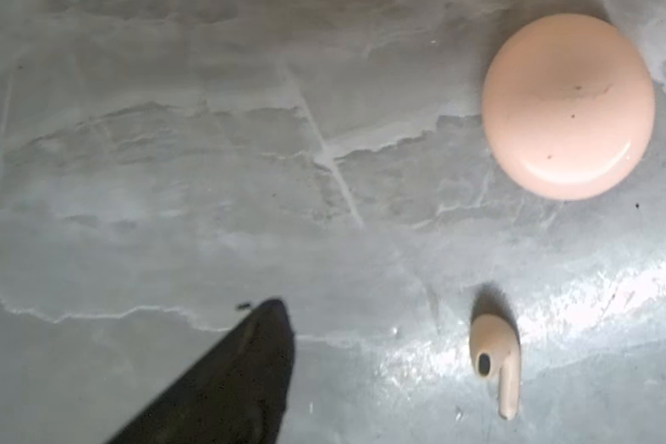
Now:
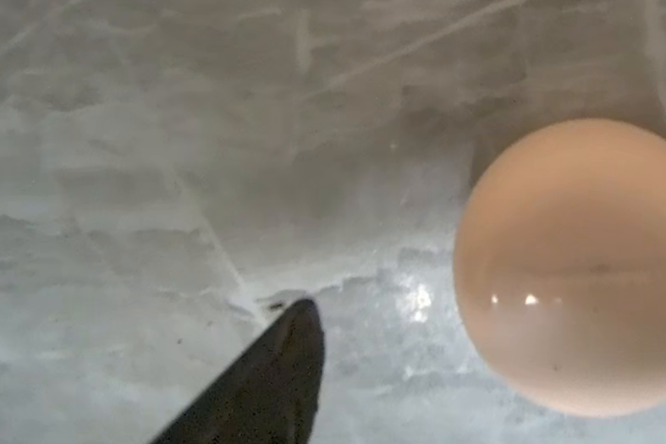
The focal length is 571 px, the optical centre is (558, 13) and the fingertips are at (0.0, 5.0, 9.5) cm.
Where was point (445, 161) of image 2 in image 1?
[470, 52]
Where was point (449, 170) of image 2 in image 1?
[473, 58]
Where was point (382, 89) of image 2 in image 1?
[431, 4]
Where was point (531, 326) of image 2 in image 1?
[533, 134]
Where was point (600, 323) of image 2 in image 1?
[577, 125]
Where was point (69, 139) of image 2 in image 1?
[210, 43]
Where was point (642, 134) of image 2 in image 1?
[598, 22]
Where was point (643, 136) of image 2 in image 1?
[599, 23]
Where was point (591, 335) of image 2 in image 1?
[571, 133]
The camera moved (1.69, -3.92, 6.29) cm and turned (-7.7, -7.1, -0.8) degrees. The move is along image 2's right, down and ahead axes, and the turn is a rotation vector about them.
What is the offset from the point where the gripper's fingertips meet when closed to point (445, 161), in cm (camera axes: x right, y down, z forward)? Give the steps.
Match in image 1: (470, 52)
Lens distortion: small
Without the rotation = (470, 52) rotated by (7.7, 7.1, 0.8) degrees = (542, -26)
Parallax in y = -26 - 161 = -187 px
Pixels from centre = -26 - 13 = -39 px
Depth = (focal length * move down - pixels from centre * move ahead) / parallax = (571 * (-3.92) - (-39) * 6.29) / (-187) = (-2238.32 - (-245.31)) / (-187) = -1993.01 / (-187) = 10.7 cm
Right of the camera ≈ -2.1 cm
Down from the camera ≈ 2.6 cm
Offset = (right, down, depth) - fingertips = (-2.1, 2.6, 10.7) - (0.0, 5.0, 9.5) = (-2.1, -2.4, 1.2) cm
Between the fingers? no
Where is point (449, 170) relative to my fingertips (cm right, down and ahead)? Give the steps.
Match in image 1: (473, 58)
Lens distortion: small
Without the rotation = (473, 58) rotated by (7.7, 7.1, 0.8) degrees = (544, -20)
Parallax in y = -20 - 170 = -190 px
Pixels from centre = -20 - 13 = -33 px
Depth = (focal length * move down - pixels from centre * move ahead) / parallax = (571 * (-3.92) - (-33) * 6.29) / (-190) = (-2238.32 - (-207.57)) / (-190) = -2030.75 / (-190) = 10.7 cm
Right of the camera = (x - centre x) * depth / focal length = (449 - 558) * 10.7 / 571 = -2.0 cm
Down from the camera = (y - centre y) * depth / focal length = (170 - 13) * 10.7 / 571 = 2.9 cm
Offset = (right, down, depth) - fingertips = (-2.0, 2.9, 10.7) - (0.0, 5.0, 9.5) = (-2.0, -2.1, 1.2) cm
Between the fingers? no
